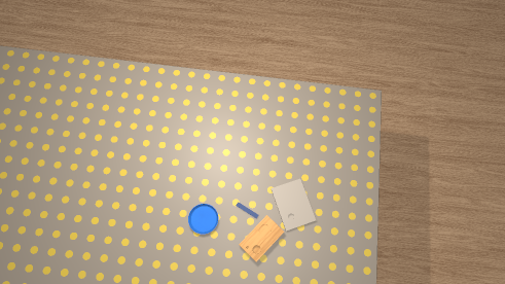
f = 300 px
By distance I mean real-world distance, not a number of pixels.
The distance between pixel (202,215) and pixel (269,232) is 208 mm.
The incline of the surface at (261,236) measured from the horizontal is 6 deg.
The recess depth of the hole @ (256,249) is 11 mm.
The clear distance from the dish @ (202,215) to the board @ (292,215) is 175 mm.
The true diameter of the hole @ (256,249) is 24 mm.
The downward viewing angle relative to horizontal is 72 deg.
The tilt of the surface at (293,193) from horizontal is 0 deg.
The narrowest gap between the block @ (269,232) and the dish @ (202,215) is 84 mm.
